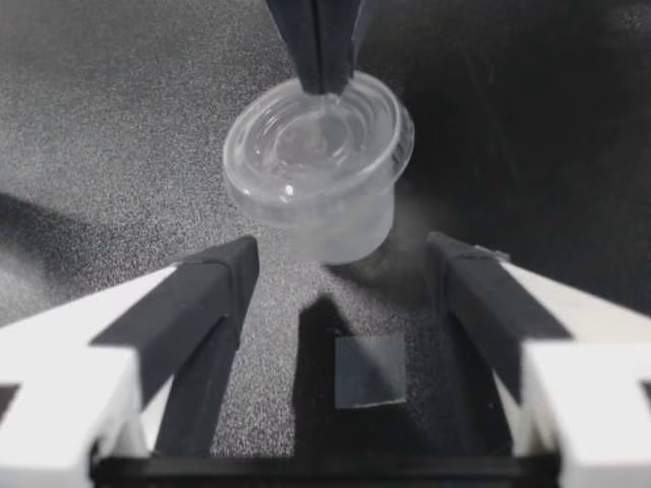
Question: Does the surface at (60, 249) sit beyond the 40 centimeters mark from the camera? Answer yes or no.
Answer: No

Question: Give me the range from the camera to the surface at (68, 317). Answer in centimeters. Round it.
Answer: 8

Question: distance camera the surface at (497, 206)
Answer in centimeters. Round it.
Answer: 16

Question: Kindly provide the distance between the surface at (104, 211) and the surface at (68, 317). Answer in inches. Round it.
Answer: 6

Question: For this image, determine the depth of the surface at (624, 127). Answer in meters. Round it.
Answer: 0.16

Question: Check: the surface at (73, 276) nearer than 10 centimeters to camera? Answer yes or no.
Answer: No

